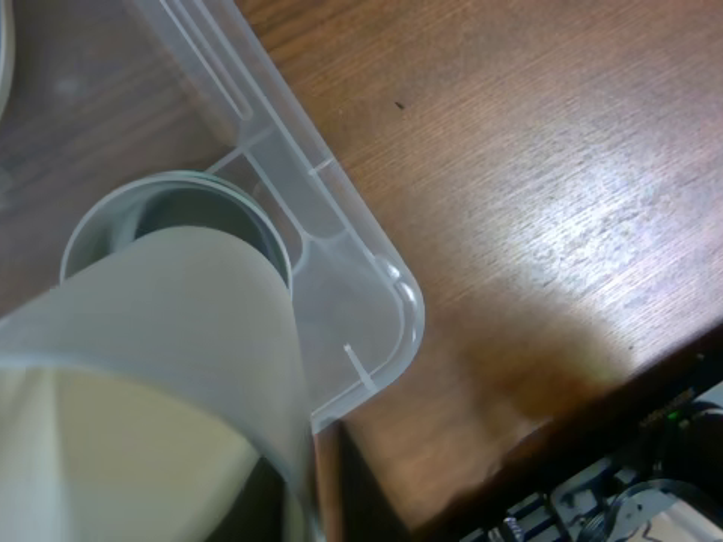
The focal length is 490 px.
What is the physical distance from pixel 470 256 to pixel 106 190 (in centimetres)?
21.8

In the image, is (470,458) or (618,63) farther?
(470,458)

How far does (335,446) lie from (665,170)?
0.279 metres

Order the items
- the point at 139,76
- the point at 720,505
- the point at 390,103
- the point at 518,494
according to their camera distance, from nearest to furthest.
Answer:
the point at 139,76 → the point at 390,103 → the point at 720,505 → the point at 518,494

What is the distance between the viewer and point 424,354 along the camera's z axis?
1.060 ft

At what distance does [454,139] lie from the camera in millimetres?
296

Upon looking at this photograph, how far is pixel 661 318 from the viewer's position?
0.361 metres

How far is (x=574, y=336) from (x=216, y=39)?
29.3 centimetres

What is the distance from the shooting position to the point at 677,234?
0.348m

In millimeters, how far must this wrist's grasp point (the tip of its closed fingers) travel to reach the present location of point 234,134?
211

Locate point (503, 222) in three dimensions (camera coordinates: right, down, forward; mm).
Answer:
(88, -31, 315)

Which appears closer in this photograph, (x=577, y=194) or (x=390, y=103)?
(x=390, y=103)

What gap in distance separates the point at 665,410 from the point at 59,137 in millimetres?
415

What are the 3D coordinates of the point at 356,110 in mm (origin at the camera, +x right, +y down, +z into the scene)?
(-4, -91, 278)

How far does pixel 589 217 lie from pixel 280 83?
212 millimetres

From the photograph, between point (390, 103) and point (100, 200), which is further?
point (390, 103)

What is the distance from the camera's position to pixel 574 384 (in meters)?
0.357

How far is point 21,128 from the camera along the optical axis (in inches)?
9.35

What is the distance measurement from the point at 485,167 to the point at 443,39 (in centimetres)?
7.7

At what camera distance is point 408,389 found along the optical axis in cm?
32.6

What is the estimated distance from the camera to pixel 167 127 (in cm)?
25.5

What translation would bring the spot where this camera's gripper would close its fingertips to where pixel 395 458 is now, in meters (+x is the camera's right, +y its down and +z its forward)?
(0.032, 0.094, 0.241)

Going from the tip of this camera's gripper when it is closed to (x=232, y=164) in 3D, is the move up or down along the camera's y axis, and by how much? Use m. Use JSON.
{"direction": "up", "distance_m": 0.093}

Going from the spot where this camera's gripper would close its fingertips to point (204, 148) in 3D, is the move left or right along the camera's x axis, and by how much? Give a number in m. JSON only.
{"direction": "left", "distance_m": 0.077}

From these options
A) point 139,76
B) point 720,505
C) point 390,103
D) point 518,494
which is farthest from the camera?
point 518,494

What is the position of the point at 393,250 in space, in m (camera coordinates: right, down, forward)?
(0.019, -0.012, 0.301)

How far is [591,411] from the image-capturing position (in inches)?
14.40
